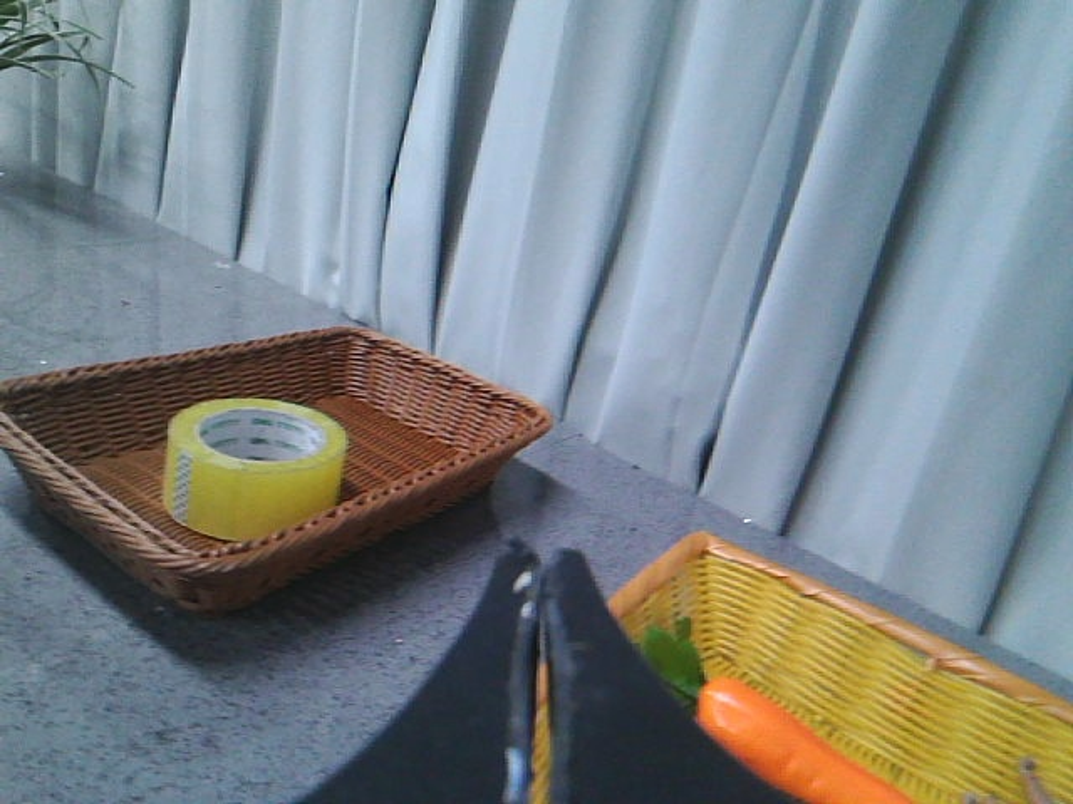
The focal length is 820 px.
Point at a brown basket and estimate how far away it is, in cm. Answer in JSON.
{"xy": [433, 431], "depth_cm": 70.0}
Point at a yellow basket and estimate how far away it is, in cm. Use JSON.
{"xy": [911, 704], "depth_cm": 46.1}
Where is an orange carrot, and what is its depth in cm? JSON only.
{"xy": [777, 746], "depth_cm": 40.8}
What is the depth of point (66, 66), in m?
1.218
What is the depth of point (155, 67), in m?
1.091
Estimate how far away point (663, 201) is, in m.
0.691
